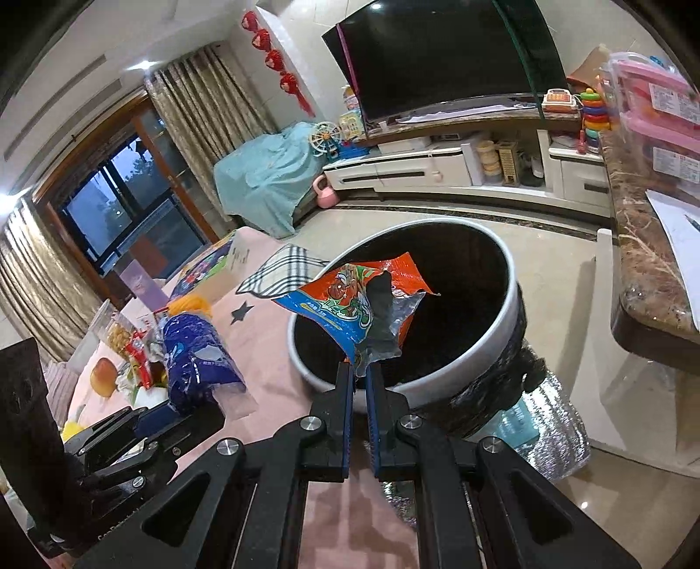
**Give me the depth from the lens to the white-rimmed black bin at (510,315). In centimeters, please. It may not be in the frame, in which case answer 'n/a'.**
Its depth is about 14.9cm.

